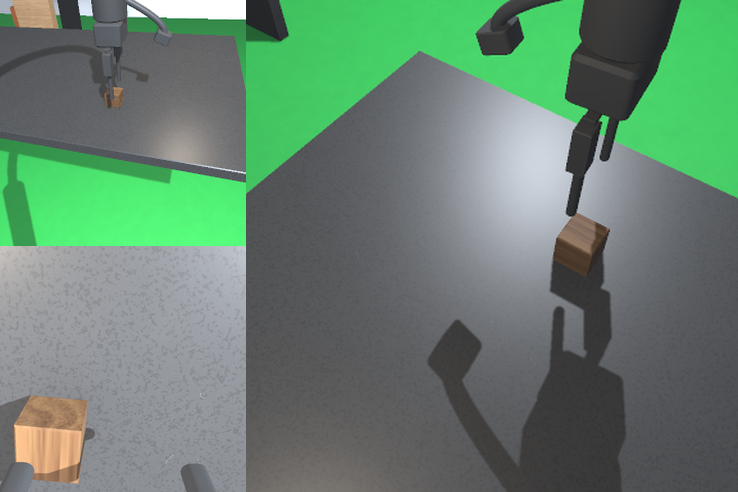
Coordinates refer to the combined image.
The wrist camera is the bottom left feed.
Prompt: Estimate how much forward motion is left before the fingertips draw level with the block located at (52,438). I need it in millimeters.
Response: 31 millimeters.

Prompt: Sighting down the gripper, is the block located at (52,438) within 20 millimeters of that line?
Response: No.

